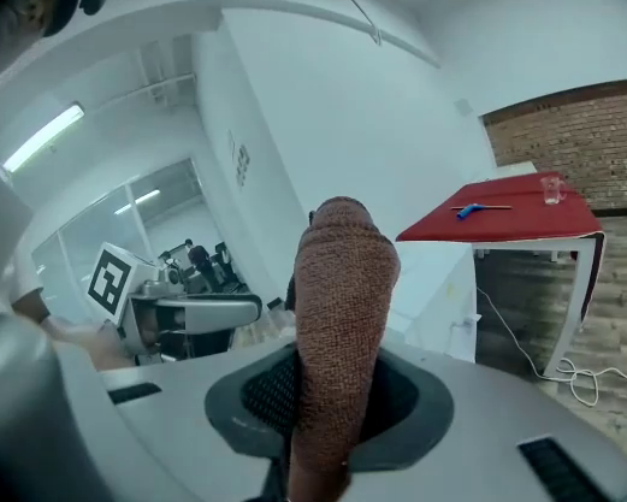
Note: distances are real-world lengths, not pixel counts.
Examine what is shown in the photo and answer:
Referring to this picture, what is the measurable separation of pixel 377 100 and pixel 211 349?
3.903 feet

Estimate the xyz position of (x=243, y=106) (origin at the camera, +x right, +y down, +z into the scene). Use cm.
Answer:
(-31.4, -61.7, 63.9)

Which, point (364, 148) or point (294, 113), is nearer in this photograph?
point (294, 113)

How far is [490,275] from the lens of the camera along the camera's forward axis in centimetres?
110.5

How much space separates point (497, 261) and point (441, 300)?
1.69m

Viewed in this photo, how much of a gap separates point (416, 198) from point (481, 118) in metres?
1.93

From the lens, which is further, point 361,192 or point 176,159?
point 176,159

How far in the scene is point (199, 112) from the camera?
1.91 m

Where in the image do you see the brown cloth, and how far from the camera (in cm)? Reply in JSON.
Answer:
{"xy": [345, 299], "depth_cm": 6.9}

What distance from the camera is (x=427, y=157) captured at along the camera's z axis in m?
0.96

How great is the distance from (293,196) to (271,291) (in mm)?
2076

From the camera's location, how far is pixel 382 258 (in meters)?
0.07

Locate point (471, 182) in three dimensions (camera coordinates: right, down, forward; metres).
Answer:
(1.497, -0.662, 1.300)

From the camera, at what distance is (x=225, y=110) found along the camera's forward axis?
878 millimetres

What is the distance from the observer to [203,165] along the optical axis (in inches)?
80.45

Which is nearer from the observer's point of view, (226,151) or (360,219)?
(360,219)

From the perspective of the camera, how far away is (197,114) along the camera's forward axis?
6.335ft

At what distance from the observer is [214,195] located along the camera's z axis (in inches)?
83.74
